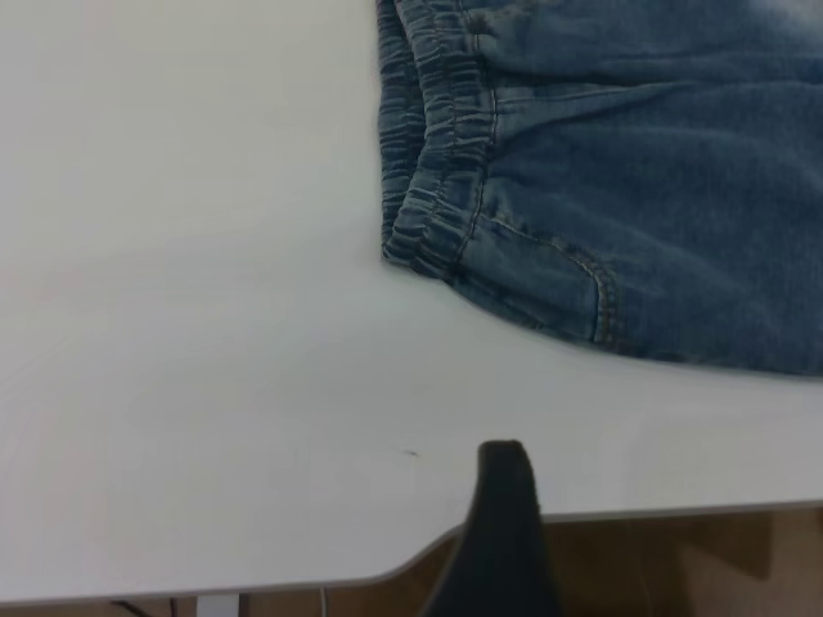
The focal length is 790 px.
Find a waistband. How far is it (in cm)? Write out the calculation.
Pixel: (439, 97)
Edge pixels: (381, 139), (493, 138)
Size in pixels = √((493 - 381)² + (139 - 138)²) = 112 px
Actual size ≈ 7.1 cm
Depth = focal length × actual size / size in pixels = 790 × 7.1 / 112 = 50.1 cm
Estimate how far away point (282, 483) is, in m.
0.39
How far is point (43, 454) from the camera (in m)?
0.40
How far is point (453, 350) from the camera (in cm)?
43.7
